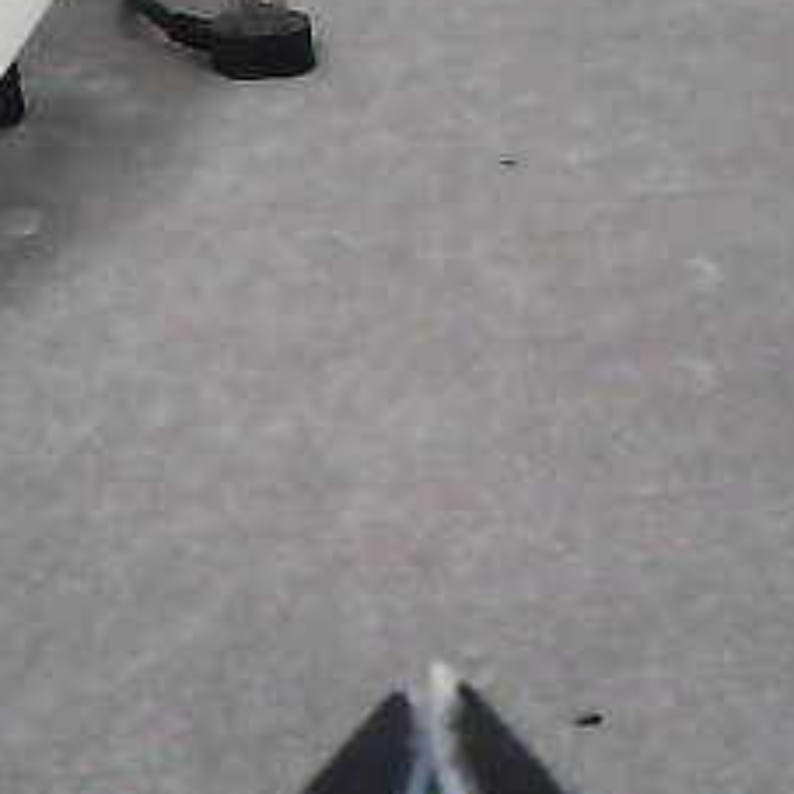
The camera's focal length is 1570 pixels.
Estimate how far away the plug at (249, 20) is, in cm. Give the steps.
Actual size ≈ 3.5 cm
Edges: (211, 20), (309, 20)
Apparent size = 309 - 211 = 98 px
Depth = focal length × actual size / apparent size = 1570 × 3.5 / 98 = 56.1 cm
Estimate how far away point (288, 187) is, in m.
0.487
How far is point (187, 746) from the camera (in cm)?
29.1
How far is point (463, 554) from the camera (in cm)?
33.6
